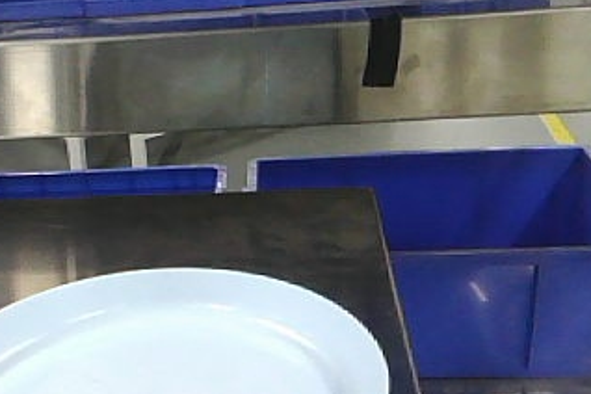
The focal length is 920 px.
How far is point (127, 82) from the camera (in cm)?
55.0
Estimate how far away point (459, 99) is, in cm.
53.2
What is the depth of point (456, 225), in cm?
124.0
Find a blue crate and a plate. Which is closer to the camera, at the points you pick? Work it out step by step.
Blue crate: at (526, 251), depth: about 103.6 cm
Plate: at (179, 361), depth: about 39.8 cm
Compare the depths: 39.8 < 103.6
Closer: plate
